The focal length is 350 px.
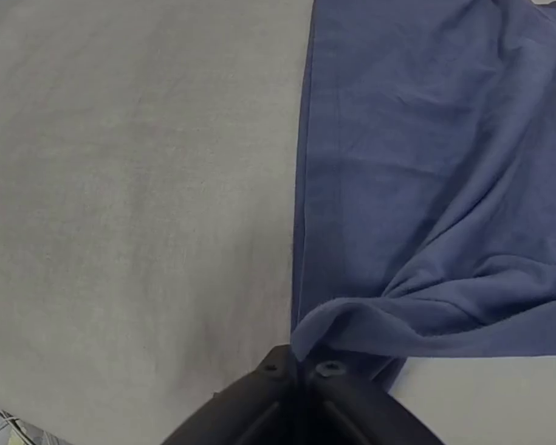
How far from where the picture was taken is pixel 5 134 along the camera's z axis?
23.2 cm

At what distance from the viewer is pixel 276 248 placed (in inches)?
6.89

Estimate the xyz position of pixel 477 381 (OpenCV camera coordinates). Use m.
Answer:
(0.100, 0.083, 0.145)

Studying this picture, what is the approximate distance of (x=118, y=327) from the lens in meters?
0.16

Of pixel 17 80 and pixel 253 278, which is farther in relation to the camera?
pixel 17 80

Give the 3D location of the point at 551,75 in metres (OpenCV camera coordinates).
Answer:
(0.253, -0.135, 0.234)

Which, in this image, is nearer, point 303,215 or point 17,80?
point 303,215

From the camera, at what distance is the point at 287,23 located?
0.929 ft

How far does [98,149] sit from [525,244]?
0.28 metres

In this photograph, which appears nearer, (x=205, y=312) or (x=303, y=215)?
(x=205, y=312)

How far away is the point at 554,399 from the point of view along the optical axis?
134mm

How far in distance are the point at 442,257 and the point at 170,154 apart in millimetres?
169

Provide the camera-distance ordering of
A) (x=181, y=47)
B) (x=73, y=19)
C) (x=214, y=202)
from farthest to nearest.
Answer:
(x=73, y=19)
(x=181, y=47)
(x=214, y=202)

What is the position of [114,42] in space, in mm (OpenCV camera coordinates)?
(-163, -173, 285)

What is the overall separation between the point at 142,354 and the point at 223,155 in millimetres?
121

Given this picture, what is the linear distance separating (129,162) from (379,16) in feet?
0.85

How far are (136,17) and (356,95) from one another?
0.26 metres

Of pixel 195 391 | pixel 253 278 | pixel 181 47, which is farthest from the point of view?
pixel 181 47

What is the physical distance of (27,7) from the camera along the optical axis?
1.260 feet

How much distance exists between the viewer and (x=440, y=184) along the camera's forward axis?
18.8 centimetres

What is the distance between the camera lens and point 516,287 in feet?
0.49

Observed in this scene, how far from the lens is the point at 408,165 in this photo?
19.5 centimetres

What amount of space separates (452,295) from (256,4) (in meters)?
0.32
